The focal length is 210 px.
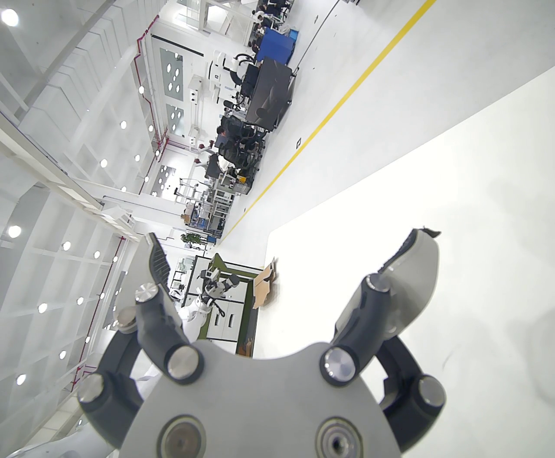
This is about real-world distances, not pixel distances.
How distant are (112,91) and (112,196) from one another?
243.7cm

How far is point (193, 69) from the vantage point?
5458 mm

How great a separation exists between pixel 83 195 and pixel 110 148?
5.226 ft

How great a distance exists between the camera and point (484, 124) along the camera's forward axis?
0.755ft

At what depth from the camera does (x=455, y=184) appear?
0.823 feet

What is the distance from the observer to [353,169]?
149.7 centimetres

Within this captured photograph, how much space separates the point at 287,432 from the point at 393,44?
6.959 ft

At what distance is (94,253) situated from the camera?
5.483m

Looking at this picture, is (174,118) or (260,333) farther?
(174,118)

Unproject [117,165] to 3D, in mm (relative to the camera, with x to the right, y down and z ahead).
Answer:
(-4347, -1519, 5577)

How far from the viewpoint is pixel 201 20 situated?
4.591 meters

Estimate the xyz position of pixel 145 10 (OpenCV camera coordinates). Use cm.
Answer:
(-290.2, -478.4, 420.0)

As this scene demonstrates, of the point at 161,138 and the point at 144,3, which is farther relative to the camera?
the point at 161,138

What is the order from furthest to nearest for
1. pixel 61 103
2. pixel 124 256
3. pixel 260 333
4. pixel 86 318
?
1. pixel 124 256
2. pixel 86 318
3. pixel 61 103
4. pixel 260 333

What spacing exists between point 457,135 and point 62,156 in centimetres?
607.2

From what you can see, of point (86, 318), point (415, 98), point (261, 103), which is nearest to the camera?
point (415, 98)

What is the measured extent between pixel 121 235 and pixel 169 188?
218.0 cm

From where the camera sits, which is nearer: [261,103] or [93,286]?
[261,103]

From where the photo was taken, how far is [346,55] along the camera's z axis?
2011 millimetres

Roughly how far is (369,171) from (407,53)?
2.699ft

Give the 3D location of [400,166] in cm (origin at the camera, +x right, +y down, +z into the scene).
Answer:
(22.0, -9.2, 34.4)

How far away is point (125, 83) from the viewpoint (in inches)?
197.41

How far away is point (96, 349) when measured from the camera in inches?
206.06
